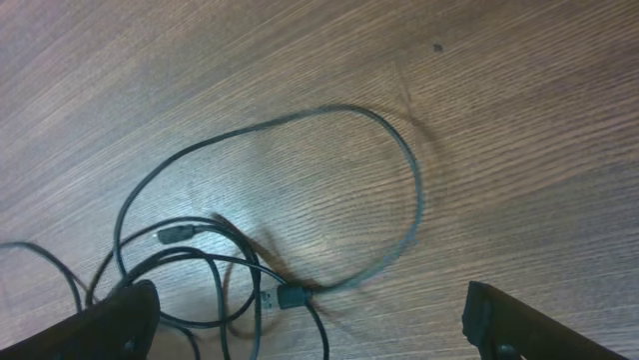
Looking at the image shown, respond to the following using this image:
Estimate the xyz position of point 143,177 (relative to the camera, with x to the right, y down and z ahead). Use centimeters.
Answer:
(-14.6, -0.1, 27.3)

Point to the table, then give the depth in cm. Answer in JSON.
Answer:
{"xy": [519, 119], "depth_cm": 17.3}

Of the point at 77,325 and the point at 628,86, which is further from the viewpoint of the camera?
the point at 628,86

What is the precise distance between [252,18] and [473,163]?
18.5 cm

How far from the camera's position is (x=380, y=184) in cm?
19.9

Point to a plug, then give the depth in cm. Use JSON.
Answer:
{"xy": [290, 298], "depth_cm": 21.5}

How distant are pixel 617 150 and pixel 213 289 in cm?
25.8

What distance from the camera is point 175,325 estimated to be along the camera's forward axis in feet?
0.826

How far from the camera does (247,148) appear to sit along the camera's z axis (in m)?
0.235

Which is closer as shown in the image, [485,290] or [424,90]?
[485,290]

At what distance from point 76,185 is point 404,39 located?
0.315 m

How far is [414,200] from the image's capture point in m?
0.191

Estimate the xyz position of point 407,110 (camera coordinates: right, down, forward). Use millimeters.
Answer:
(55, -41, 195)

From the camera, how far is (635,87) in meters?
0.155

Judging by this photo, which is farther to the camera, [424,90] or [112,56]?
[112,56]

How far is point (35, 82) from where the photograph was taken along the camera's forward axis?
337mm

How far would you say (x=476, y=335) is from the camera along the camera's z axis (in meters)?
0.090

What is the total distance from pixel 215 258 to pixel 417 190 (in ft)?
0.502

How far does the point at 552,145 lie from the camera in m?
0.167
